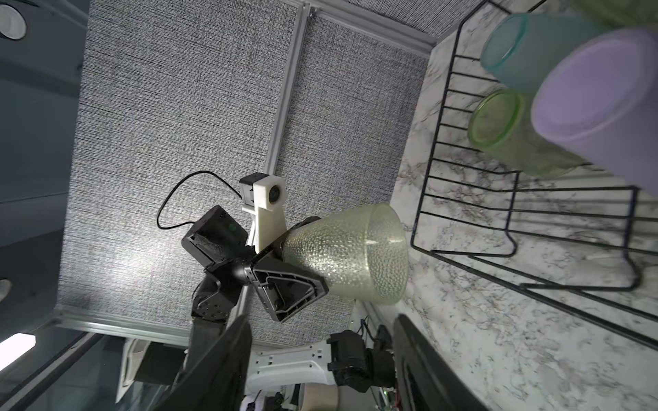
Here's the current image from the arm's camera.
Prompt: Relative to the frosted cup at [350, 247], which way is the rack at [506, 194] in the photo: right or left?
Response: right

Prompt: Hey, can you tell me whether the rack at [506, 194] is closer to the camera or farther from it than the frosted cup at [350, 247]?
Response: farther

